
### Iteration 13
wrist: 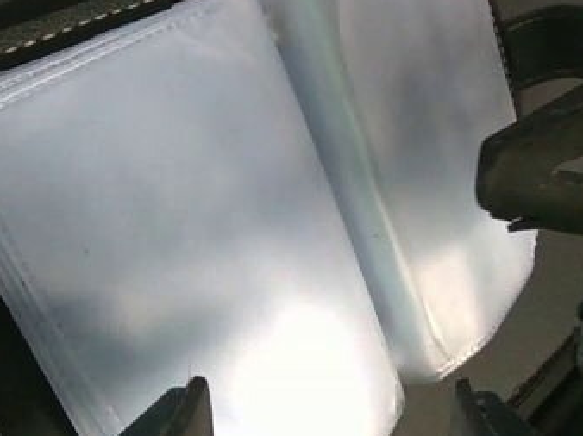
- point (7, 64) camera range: 10.4 cm
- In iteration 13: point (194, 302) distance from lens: 11.5 cm
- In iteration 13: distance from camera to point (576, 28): 17.7 cm

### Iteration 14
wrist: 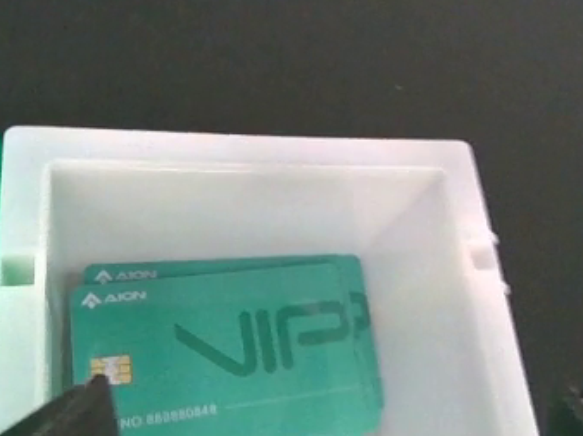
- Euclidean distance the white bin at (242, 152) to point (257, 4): 14.4 cm
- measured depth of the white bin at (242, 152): 17.0 cm
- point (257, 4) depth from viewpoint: 29.2 cm
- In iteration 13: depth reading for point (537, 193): 12.9 cm

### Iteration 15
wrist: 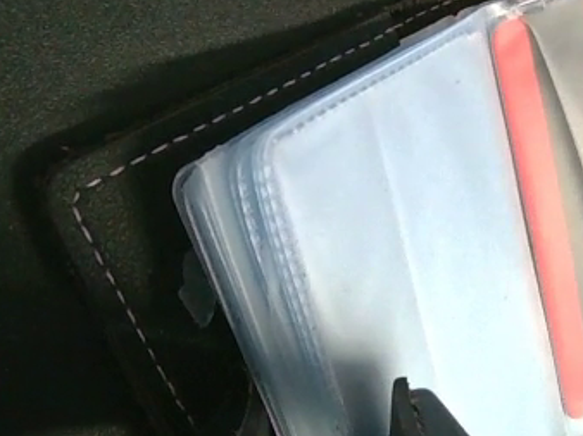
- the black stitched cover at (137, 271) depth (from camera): 8.7 cm
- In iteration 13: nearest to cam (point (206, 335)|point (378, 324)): point (206, 335)
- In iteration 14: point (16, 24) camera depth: 26.0 cm
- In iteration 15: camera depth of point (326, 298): 8.6 cm
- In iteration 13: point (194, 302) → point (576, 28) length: 13.0 cm
